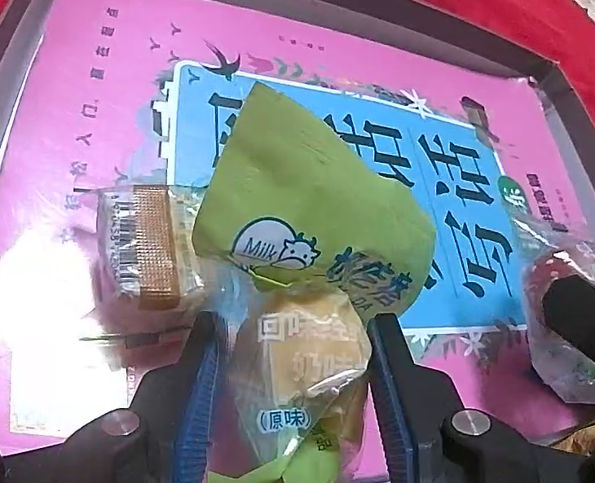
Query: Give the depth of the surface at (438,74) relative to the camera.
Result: about 26.4 centimetres
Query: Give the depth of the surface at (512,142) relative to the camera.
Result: about 26.0 centimetres
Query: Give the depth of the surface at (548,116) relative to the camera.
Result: about 28.3 centimetres
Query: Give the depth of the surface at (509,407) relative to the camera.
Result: about 17.3 centimetres
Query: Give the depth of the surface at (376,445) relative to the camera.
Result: about 14.6 centimetres
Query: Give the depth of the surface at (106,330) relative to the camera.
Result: about 13.2 centimetres
